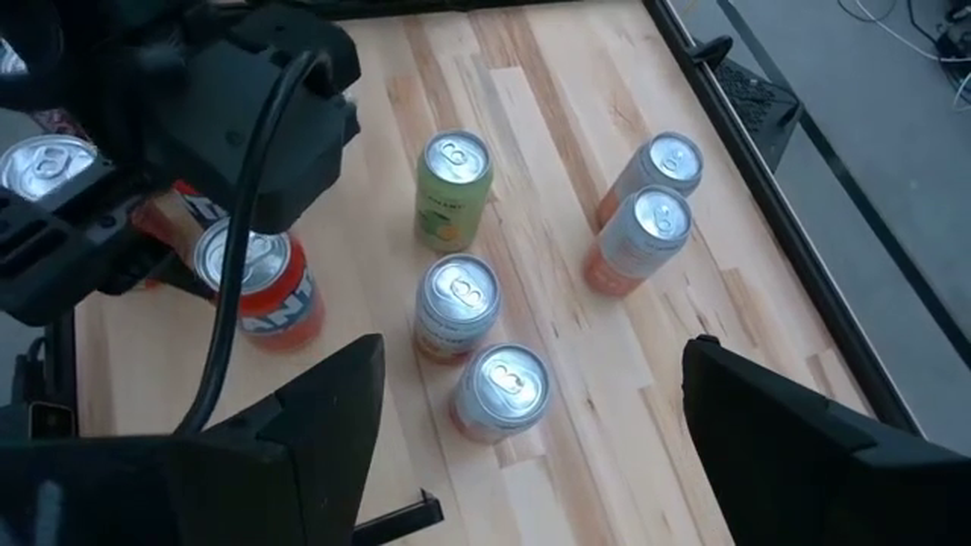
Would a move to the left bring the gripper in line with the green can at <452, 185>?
yes
